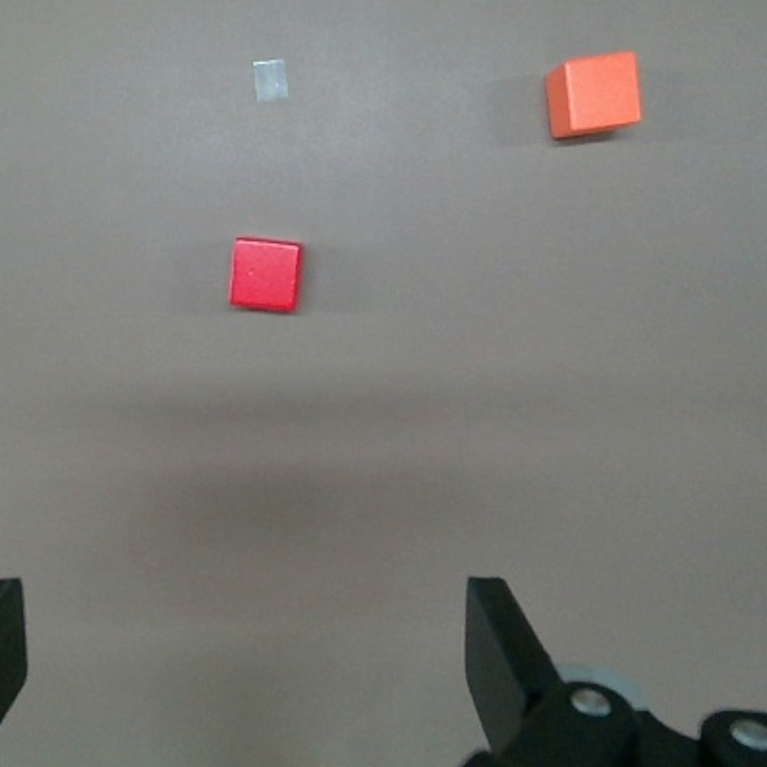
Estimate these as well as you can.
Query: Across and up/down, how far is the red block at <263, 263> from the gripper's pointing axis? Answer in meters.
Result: left: 0.013 meters, up: 0.063 meters
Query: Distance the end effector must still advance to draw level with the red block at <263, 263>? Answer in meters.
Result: 0.405 meters
